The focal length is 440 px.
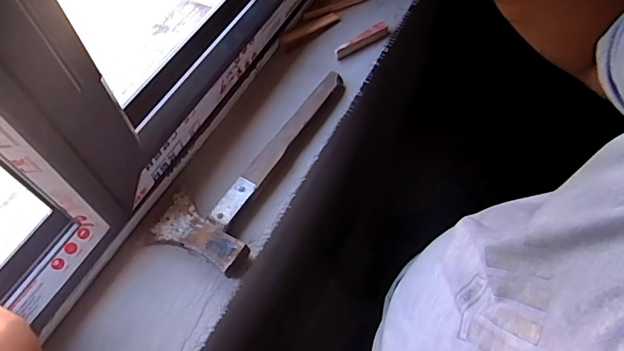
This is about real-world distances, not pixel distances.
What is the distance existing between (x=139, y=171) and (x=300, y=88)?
0.28 m

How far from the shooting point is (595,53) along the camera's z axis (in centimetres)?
44.0

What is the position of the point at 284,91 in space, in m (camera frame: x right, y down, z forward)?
(-0.043, -0.133, 0.693)

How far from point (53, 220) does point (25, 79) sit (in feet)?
0.71

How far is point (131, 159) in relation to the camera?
50.3cm

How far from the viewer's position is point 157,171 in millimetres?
553

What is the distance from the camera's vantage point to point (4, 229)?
56.0 cm

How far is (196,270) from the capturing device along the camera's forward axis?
543mm

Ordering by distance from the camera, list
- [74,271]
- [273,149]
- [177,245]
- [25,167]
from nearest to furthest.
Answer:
[25,167] < [74,271] < [177,245] < [273,149]

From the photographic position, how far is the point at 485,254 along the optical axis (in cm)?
40.3

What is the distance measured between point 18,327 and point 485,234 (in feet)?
1.52

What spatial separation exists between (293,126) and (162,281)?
0.27m

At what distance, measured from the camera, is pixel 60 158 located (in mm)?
403

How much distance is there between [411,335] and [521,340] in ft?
0.42

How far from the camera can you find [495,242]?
0.40 m

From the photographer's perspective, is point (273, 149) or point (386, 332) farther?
point (273, 149)

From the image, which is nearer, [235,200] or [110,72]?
[235,200]

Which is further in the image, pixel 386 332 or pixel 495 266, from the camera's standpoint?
pixel 386 332

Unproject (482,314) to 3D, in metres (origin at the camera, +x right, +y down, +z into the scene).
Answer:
(0.153, 0.124, 0.392)

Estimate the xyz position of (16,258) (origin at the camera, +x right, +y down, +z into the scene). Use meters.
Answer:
(-0.323, 0.091, 0.479)

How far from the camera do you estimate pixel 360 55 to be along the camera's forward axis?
0.72 meters

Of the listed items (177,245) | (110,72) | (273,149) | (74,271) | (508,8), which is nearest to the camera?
(508,8)

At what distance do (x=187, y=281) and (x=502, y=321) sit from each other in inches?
13.96
